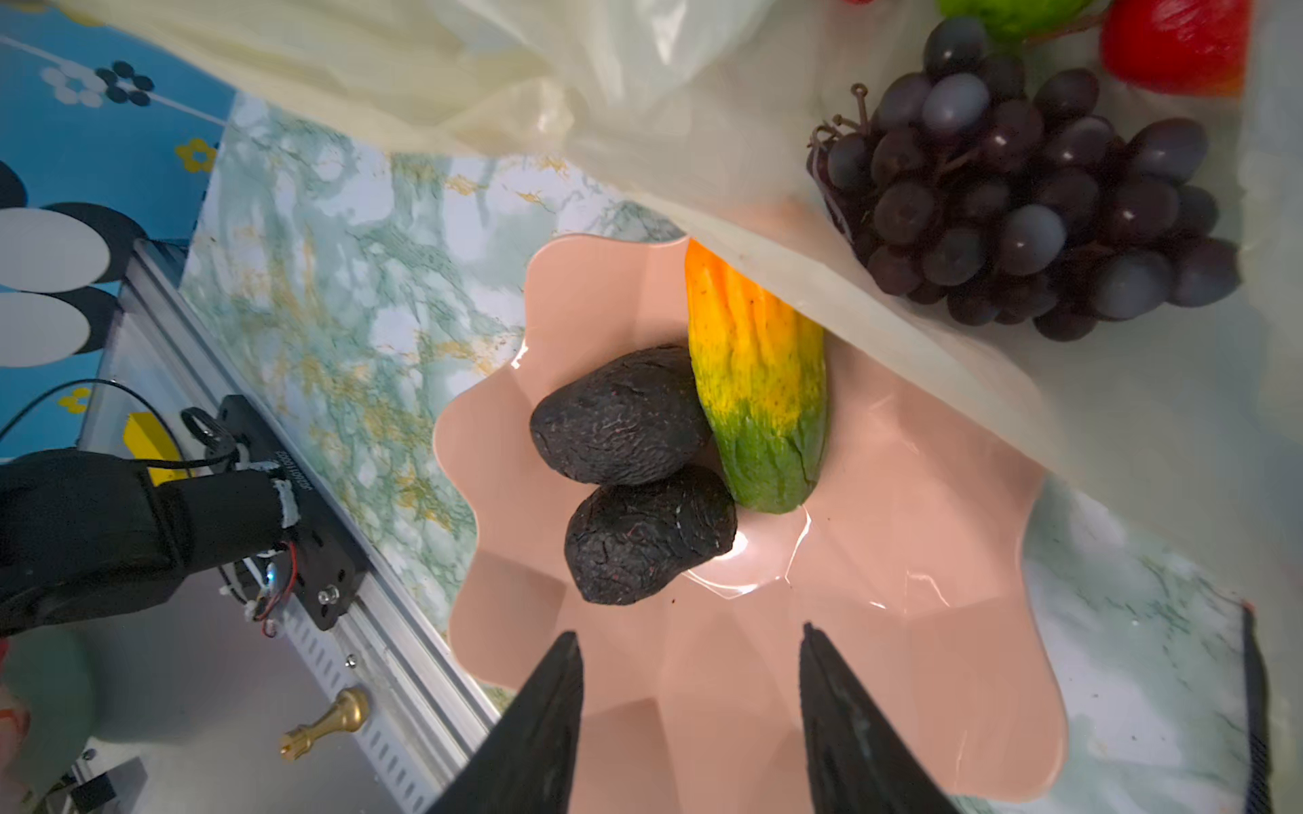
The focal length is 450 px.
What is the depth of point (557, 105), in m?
0.06
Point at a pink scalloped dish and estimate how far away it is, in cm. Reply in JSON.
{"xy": [893, 564], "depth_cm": 18.7}
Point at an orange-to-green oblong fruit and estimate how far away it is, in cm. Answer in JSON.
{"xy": [753, 343], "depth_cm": 14.7}
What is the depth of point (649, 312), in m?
0.21
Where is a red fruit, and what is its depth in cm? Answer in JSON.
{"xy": [1174, 46], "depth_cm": 14.3}
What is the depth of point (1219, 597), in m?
0.17
